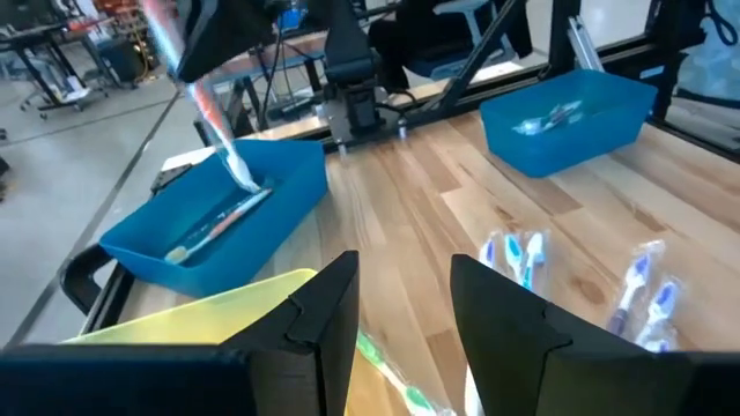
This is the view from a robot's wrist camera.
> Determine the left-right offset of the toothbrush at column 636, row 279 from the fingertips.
Probably 8.6 inches to the right.
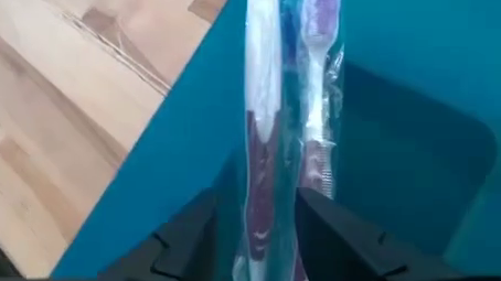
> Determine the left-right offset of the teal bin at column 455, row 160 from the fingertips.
Probably 3.4 inches to the right.
